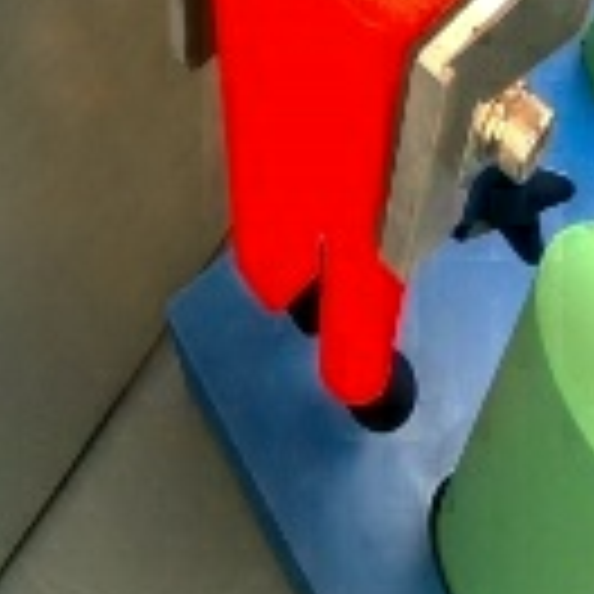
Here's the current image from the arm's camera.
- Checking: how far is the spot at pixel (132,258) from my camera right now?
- 10.4 inches
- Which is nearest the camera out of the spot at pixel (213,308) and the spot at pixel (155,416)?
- the spot at pixel (213,308)
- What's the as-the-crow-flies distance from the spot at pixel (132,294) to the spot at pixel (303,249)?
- 4.6 inches
